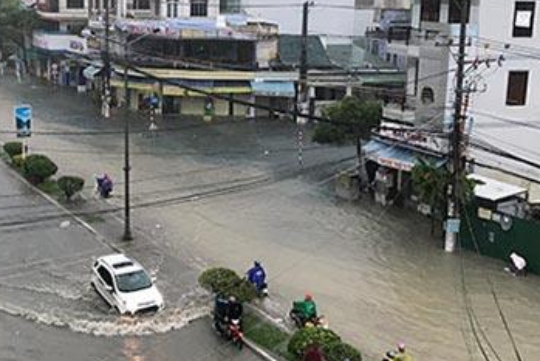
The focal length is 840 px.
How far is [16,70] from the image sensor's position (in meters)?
56.2

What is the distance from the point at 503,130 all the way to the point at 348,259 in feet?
22.2

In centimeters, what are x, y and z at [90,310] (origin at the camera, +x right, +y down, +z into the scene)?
(-365, 264, 1683)

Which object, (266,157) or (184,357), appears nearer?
(184,357)

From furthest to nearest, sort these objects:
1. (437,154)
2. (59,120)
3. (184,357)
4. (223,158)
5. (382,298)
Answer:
(59,120) > (223,158) > (437,154) > (382,298) > (184,357)

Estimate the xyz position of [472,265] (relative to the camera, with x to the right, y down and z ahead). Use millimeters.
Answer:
(4845, 2039, 20563)

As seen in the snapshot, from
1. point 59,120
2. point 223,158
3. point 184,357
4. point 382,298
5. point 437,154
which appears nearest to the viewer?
point 184,357

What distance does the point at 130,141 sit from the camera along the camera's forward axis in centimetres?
3374

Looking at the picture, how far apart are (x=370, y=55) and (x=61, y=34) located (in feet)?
61.7

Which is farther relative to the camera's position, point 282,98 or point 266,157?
point 282,98

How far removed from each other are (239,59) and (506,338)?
26172 mm

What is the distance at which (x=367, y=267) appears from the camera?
66.7 ft

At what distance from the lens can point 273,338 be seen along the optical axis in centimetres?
1575

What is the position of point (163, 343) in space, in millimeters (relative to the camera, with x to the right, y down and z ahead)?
(-1993, 3027, 15528)

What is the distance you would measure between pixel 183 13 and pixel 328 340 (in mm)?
34517

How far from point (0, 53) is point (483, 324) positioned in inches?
1919

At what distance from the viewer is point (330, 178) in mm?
28839

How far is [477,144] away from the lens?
22.4 metres

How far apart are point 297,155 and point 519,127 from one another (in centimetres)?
979

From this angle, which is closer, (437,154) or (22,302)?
(22,302)

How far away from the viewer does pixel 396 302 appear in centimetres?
1820

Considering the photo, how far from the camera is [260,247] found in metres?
21.5

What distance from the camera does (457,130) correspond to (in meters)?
19.8
